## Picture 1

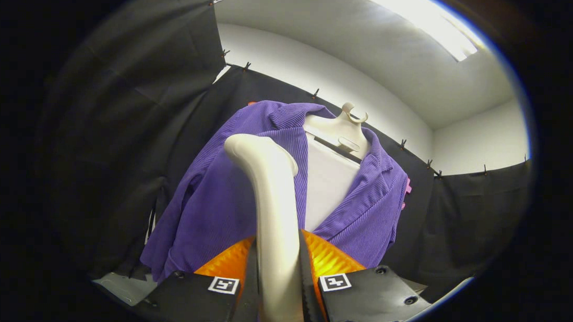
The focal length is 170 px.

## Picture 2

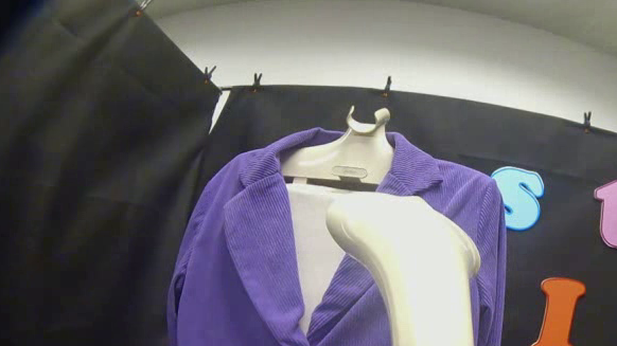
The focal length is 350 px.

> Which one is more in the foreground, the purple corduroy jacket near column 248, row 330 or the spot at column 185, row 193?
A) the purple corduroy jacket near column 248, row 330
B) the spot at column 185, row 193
A
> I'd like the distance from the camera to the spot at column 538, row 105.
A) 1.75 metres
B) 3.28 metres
A
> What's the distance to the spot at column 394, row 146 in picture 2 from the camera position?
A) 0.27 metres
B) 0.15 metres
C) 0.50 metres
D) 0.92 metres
C
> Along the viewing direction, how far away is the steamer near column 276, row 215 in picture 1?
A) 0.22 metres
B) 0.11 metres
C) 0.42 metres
B
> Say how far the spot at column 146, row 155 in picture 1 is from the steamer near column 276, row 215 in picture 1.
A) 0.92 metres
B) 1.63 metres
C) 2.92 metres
A
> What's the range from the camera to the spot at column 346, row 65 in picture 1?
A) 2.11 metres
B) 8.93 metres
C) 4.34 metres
A
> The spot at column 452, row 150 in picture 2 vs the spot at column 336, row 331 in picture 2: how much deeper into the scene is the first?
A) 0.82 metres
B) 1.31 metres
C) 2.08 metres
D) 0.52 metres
A
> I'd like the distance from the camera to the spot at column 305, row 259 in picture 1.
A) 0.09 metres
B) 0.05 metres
A
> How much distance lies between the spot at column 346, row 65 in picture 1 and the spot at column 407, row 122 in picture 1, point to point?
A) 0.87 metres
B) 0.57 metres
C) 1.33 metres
C
